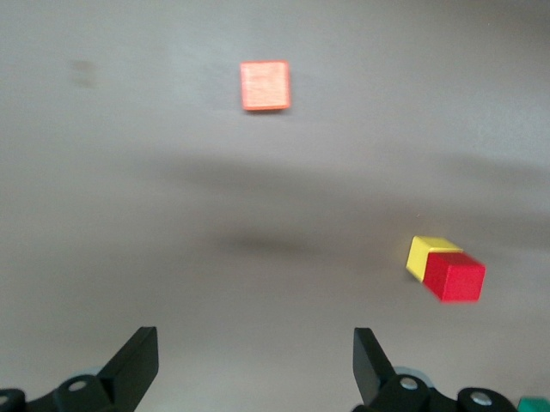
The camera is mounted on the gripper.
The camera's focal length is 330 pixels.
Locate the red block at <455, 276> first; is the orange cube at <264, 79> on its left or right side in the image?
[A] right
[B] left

[B]

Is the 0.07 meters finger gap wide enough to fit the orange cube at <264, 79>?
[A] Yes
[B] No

[A]

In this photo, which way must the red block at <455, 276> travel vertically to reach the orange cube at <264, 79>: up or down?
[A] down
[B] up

[B]

